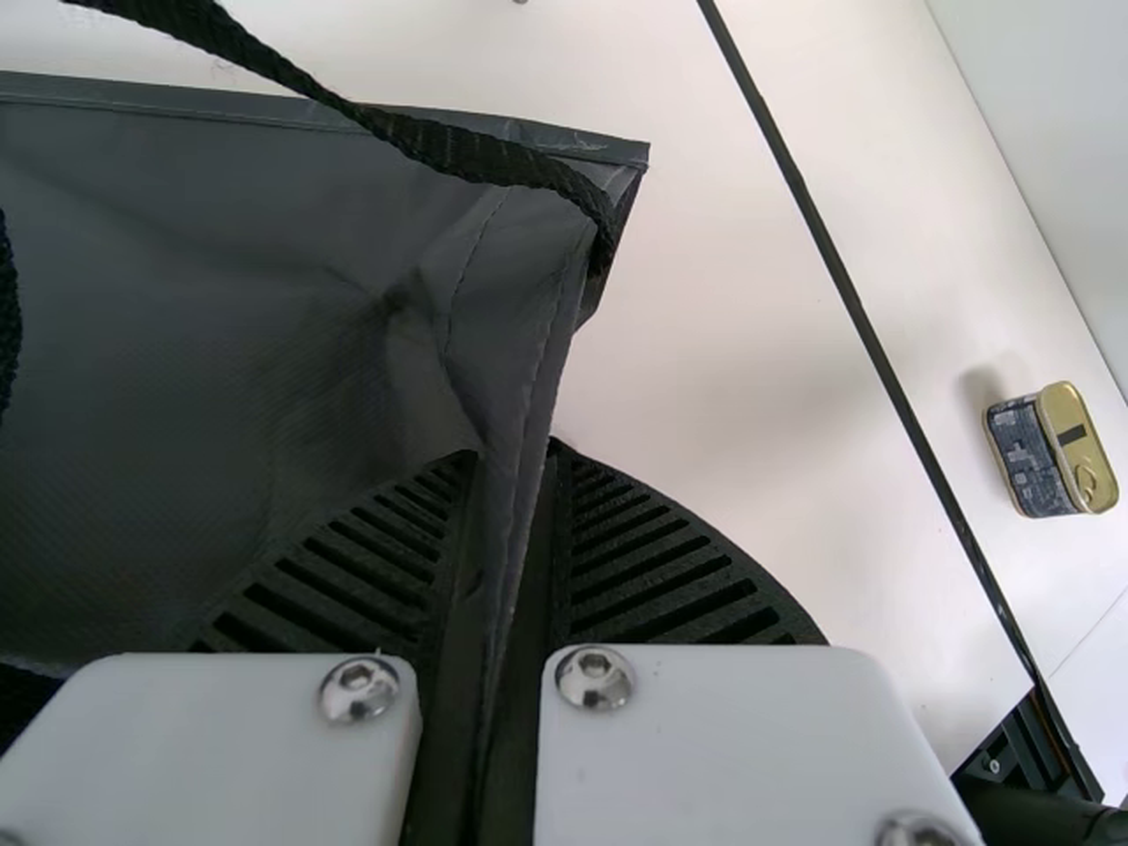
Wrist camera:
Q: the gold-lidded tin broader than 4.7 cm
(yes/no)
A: yes
